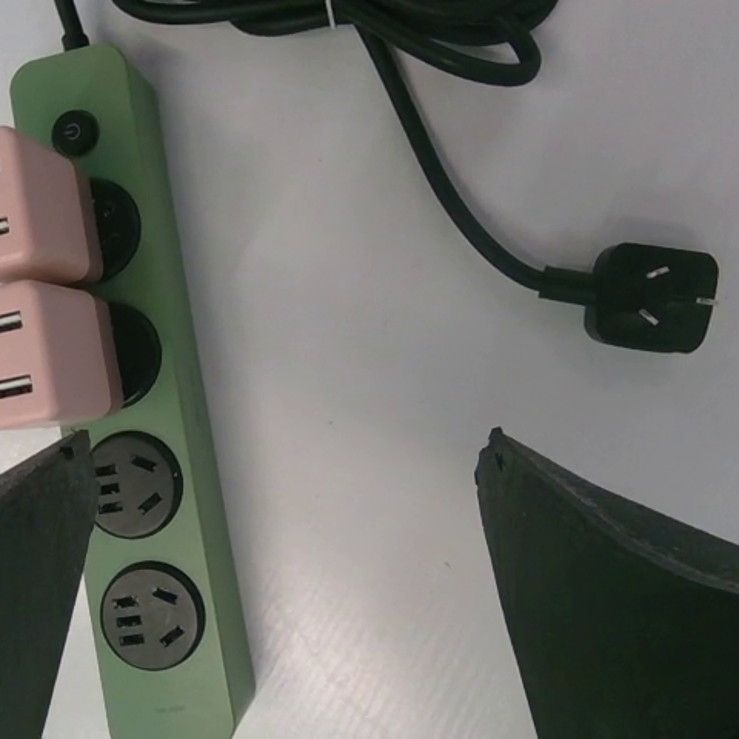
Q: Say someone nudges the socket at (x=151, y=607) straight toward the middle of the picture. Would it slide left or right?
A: right
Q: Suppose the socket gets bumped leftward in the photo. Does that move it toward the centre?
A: no
